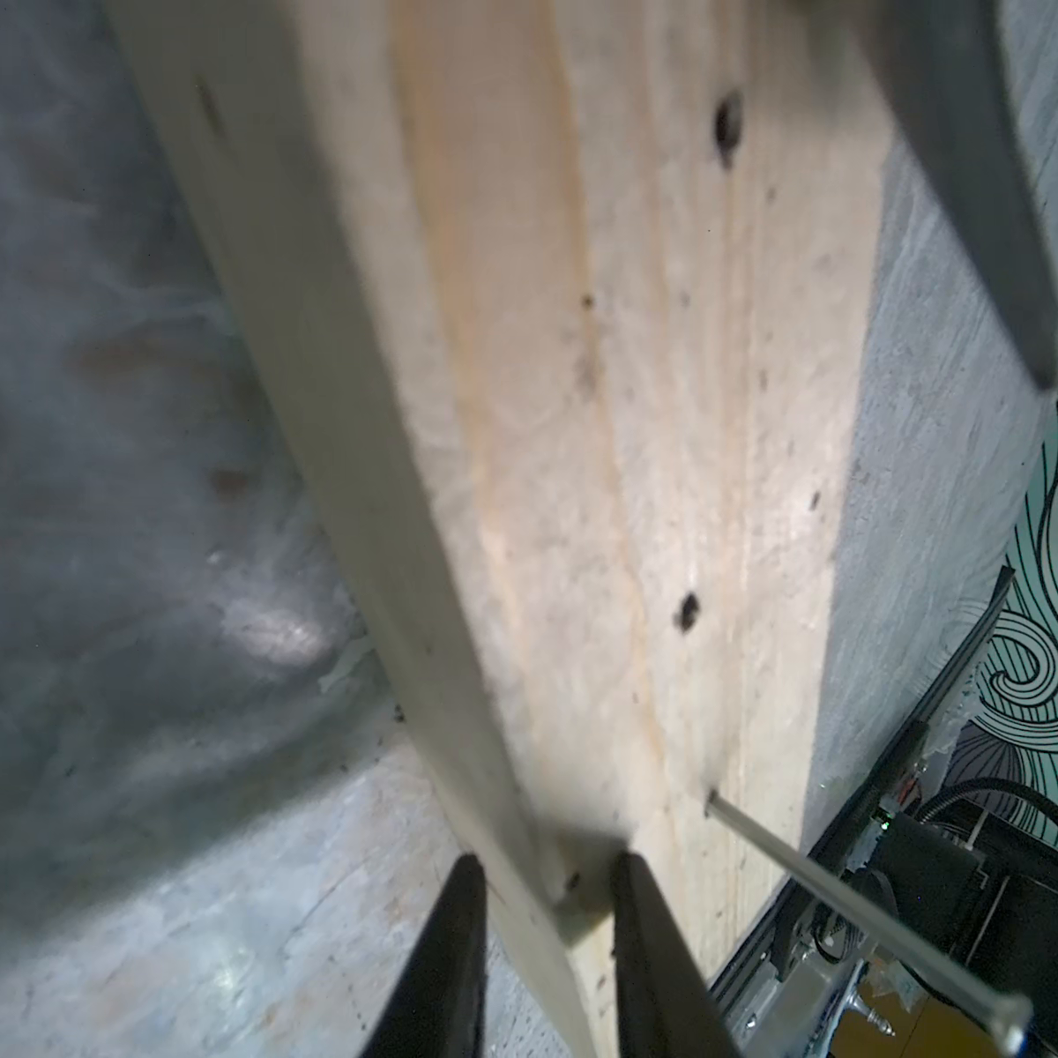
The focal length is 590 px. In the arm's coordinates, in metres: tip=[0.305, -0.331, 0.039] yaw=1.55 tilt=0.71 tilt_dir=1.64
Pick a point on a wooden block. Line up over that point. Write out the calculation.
Wooden block: at (536, 218)
Where the gripper would land: (546, 876)
Error right in the picture ≈ -0.009 m
Error up in the picture ≈ 0.088 m
Picture right, in the arm's axes = (cos(yaw), sin(yaw)) = (cos(1.55), sin(1.55)) = (0.021, 1.000)
Picture up, in the arm's axes = (-sin(yaw), cos(yaw)) = (-1.000, 0.021)
Move = error right × picture right + error up × picture up = -0.009 × (0.021, 1.000) + 0.088 × (-1.000, 0.021) = (-0.088, -0.007) m
New position = tip + move = (0.305, -0.331) + (-0.088, -0.007) = (0.217, -0.338) m
Length of the move = √((-0.088)² + (-0.007)²) = 0.088 m
Already lined up (within 0.02 m)? 0.088 ≥ 0.02, so no
